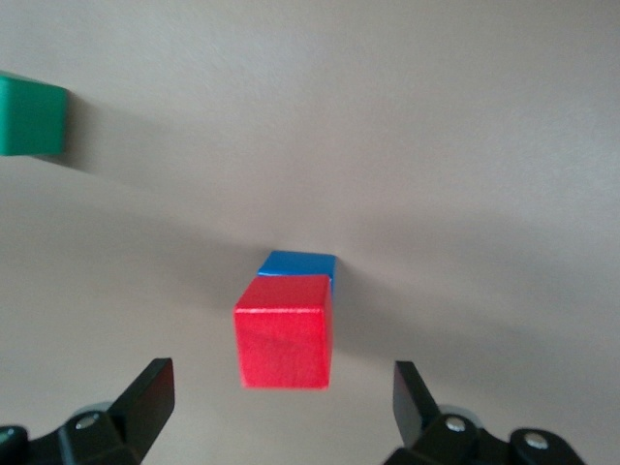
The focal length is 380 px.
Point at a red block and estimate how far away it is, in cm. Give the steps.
Location: (284, 345)
Endpoints: (283, 276), (283, 387)
Span in pixels = 387 − 276 = 111 px
Physical span ≈ 6.6 cm
Depth = focal length × physical span / span in pixels = 380 × 6.6 / 111 = 22.6 cm
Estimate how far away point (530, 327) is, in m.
0.29
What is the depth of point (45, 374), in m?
0.34
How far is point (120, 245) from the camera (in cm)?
30.4
